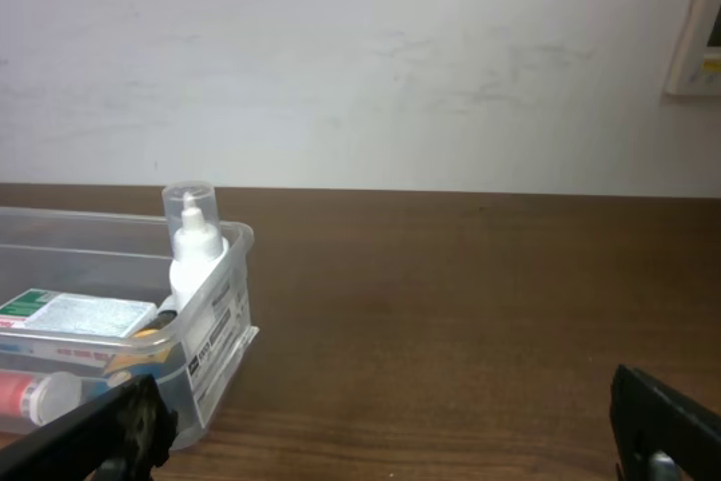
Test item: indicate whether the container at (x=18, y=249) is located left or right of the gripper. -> I'm going with left.
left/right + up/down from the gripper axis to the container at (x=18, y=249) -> Shift 299 millimetres left and 87 millimetres down.
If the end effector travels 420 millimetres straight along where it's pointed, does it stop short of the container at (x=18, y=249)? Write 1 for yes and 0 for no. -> 0
